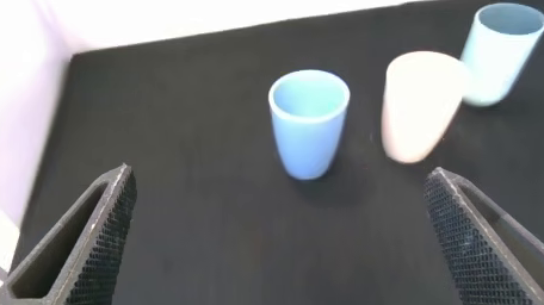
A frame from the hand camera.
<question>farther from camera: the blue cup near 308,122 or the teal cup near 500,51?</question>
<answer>the teal cup</answer>
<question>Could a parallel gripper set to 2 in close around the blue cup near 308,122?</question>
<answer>no</answer>
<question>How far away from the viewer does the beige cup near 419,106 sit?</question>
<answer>Roughly 385 mm.</answer>
